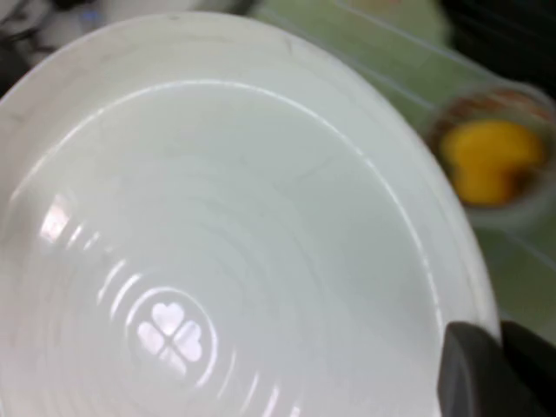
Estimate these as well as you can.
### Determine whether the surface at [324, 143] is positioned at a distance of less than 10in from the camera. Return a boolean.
true

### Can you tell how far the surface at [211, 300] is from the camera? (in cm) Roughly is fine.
17cm

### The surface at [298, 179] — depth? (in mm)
162mm

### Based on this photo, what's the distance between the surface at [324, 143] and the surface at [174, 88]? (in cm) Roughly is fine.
6cm

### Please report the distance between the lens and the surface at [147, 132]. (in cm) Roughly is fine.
18cm

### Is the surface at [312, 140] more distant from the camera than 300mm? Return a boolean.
false

